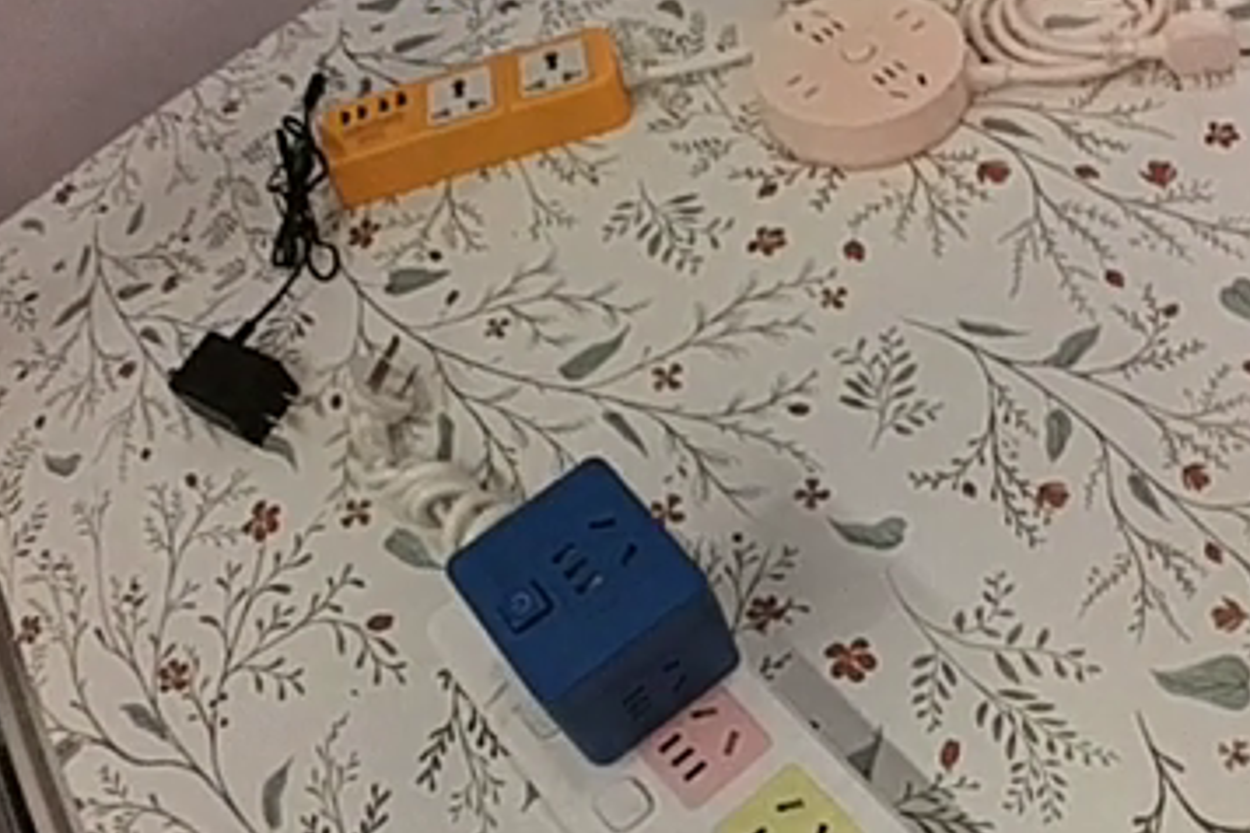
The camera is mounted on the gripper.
Question: Which would be the incorrect pick if the instruction was 'take the one on the right in this view', the blue cube @ column 607, row 621 or the orange power strip @ column 411, row 134?
Answer: the orange power strip

Question: Of the orange power strip @ column 411, row 134 or the blue cube @ column 607, row 621, which would a left-moving sweep hit last?
Answer: the orange power strip

Question: Compared with the blue cube @ column 607, row 621, does the orange power strip @ column 411, row 134 need the focus ring turned more toward minimum focus?
Answer: no

Question: If you rotated this photo by 180 degrees, would the orange power strip @ column 411, row 134 be the lower of the two, compared with the blue cube @ column 607, row 621?
Answer: yes

